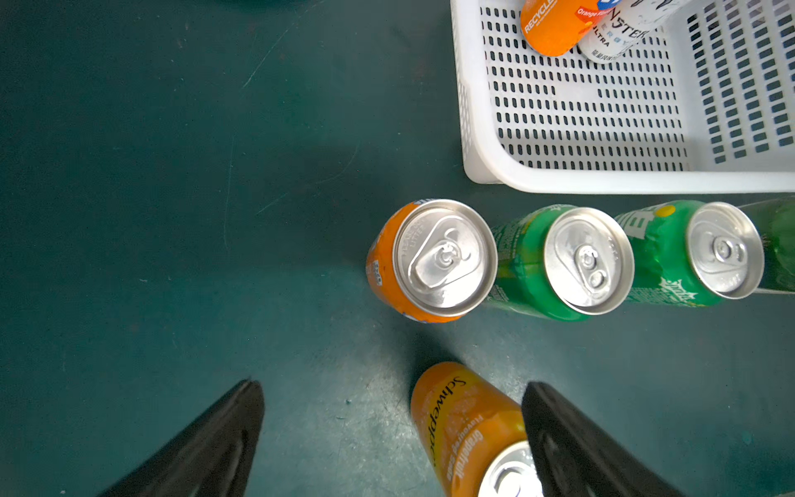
Q: What horizontal-and-vertical displacement aligns the gripper with the white basket at (569, 125)?
Options: right 18.3 centimetres / up 5.8 centimetres | left 18.3 centimetres / down 5.8 centimetres | left 18.3 centimetres / up 5.8 centimetres | right 18.3 centimetres / down 5.8 centimetres
A: right 18.3 centimetres / up 5.8 centimetres
Q: Left or right of the gripper: the orange Fanta can at (556, 21)?
Options: right | left
A: right
Q: on the wrist cam picture how far up or down is the orange Fanta can at (556, 21) from where the fingers aim
Options: down 14.2 centimetres | up 14.2 centimetres
A: up 14.2 centimetres
Q: Tell me the along-axis distance from the gripper's tips to the white basket at (569, 125).
Options: 11.6 centimetres | 24.5 centimetres
A: 24.5 centimetres
Q: Along the gripper's pointing direction, how far is the fingertip plane from the orange Fanta can at (556, 21)?
Options: 15.8 centimetres | 25.2 centimetres
A: 25.2 centimetres
